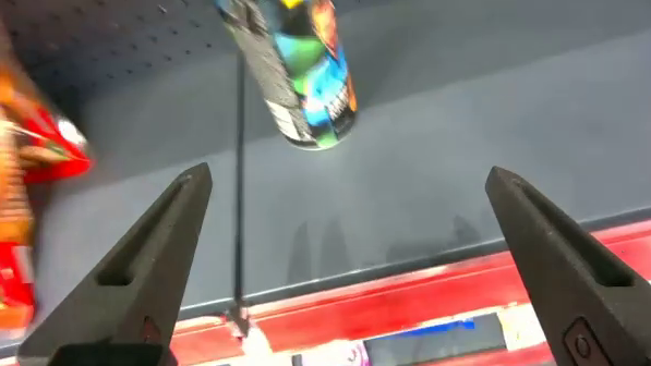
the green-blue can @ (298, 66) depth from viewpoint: 226mm
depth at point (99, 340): 63mm
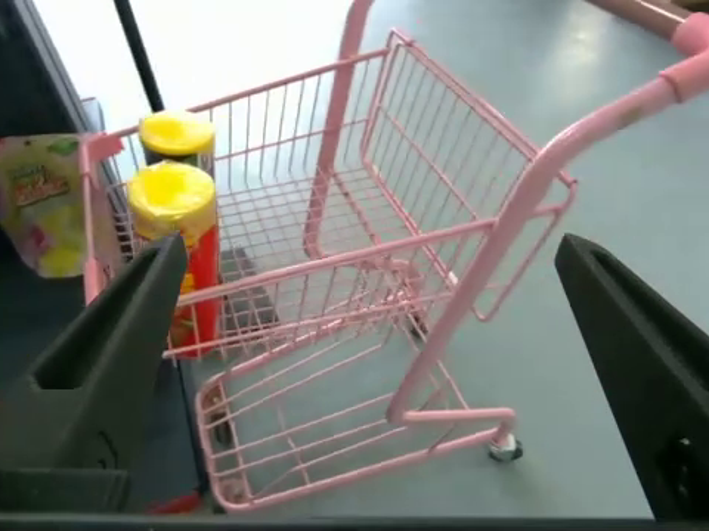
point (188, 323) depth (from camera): 464mm
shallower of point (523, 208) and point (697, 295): point (523, 208)
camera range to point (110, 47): 1985mm
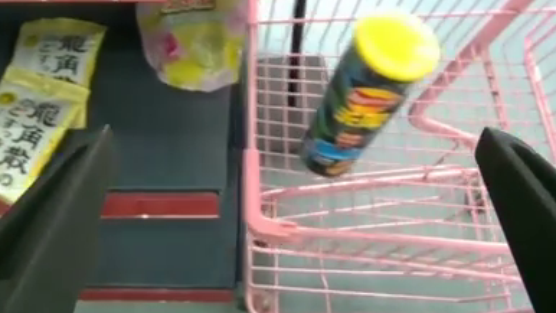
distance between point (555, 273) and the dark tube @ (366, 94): 325mm
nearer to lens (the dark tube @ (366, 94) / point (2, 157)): the dark tube @ (366, 94)
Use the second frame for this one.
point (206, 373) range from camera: 1148mm
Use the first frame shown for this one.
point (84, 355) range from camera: 59mm
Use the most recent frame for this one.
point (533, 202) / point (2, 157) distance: 671mm
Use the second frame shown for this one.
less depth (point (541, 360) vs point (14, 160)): point (14, 160)
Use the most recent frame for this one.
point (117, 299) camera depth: 986mm
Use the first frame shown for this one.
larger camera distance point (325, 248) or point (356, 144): point (356, 144)
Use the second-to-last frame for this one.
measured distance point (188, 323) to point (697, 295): 1497mm
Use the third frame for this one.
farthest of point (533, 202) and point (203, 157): point (203, 157)
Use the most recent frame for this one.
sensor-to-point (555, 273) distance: 91mm
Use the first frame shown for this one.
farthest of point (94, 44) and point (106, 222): point (94, 44)
